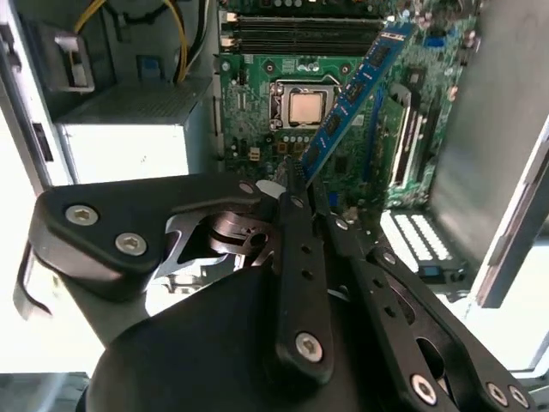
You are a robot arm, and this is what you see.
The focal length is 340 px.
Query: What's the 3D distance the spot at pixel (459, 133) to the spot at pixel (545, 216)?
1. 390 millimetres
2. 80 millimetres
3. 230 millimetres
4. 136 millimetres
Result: 4
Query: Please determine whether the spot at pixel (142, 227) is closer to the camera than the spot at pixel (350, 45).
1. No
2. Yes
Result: 2
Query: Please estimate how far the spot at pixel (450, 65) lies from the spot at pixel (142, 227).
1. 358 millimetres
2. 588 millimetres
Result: 1
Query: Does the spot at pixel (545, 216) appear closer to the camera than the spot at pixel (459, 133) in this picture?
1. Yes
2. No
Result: 1
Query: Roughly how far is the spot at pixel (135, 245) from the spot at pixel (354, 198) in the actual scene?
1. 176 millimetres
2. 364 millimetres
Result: 2
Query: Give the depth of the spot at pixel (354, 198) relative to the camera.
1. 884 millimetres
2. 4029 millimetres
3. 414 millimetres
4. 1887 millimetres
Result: 3
